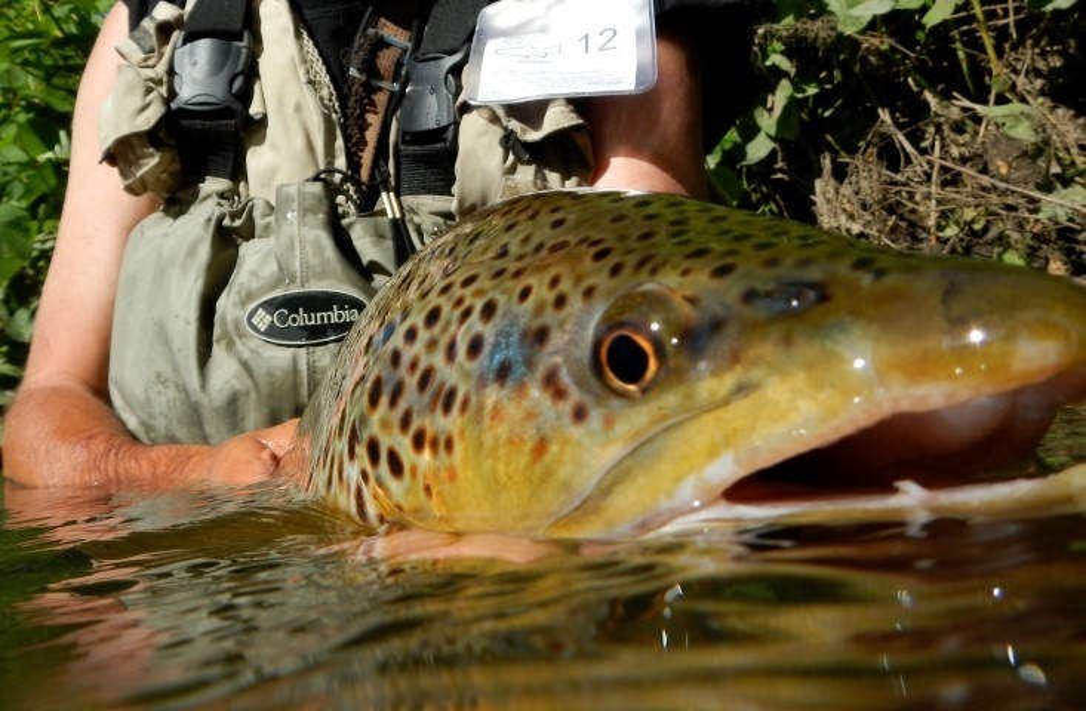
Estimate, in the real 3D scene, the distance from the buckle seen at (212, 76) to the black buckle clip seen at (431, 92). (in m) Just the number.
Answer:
0.17
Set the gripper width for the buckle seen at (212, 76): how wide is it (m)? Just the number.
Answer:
0.06
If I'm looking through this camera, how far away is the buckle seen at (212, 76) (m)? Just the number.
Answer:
1.44
